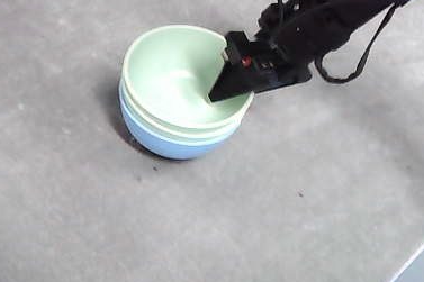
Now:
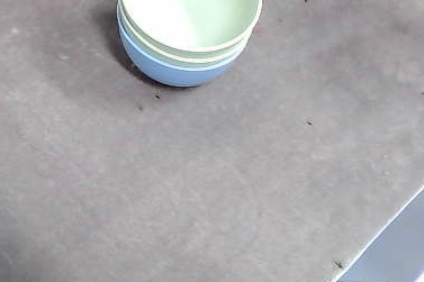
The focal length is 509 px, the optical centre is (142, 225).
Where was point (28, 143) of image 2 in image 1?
[30, 212]
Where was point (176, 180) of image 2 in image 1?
[172, 249]
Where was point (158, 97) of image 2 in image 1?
[155, 169]
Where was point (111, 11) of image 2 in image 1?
[113, 89]
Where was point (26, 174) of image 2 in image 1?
[27, 243]
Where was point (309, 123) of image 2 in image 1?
[301, 194]
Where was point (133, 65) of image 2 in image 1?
[133, 139]
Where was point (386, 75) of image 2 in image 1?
[373, 150]
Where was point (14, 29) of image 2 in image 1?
[20, 105]
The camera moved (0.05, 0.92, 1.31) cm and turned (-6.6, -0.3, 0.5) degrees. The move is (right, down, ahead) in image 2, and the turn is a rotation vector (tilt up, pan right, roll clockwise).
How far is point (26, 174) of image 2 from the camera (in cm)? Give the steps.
Same point in image 1: (27, 243)
Lens distortion: small
Corrected for the turn = (27, 243) rotated by (6.6, 0.3, -0.5) degrees = (29, 185)
Shift in y = 185 - 174 = 11 px
Pixels from centre = 185 - 225 = -40 px
Depth = (focal length * move down - pixels from centre * move ahead) / shift = (509 * 0.92 - (-40) * 1.31) / 11 = (468.28 - (-52.4)) / 11 = 520.68 / 11 = 47.3 cm
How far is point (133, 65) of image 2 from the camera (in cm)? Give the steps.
Same point in image 1: (133, 139)
Lens distortion: small
Corrected for the turn = (133, 139) rotated by (6.6, 0.3, -0.5) degrees = (134, 77)
Shift in y = 77 - 65 = 12 px
Pixels from centre = 77 - 225 = -148 px
Depth = (focal length * move down - pixels from centre * move ahead) / shift = (509 * 0.92 - (-148) * 1.31) / 12 = (468.28 - (-193.88)) / 12 = 662.16 / 12 = 55.2 cm
